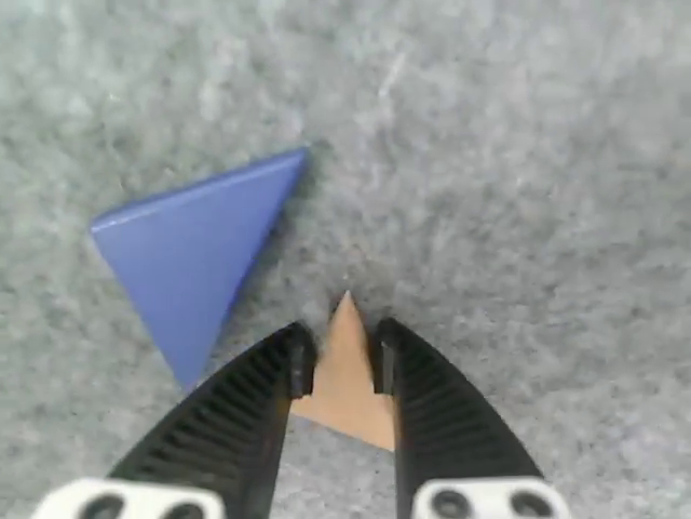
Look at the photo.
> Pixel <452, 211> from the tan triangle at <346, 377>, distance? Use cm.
4.8 cm
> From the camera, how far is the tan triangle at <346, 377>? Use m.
0.121 m
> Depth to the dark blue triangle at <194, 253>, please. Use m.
0.105 m
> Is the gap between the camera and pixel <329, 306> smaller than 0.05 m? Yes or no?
no
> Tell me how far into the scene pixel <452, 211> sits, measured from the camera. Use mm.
106 mm
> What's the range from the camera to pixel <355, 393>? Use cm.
12.2 cm
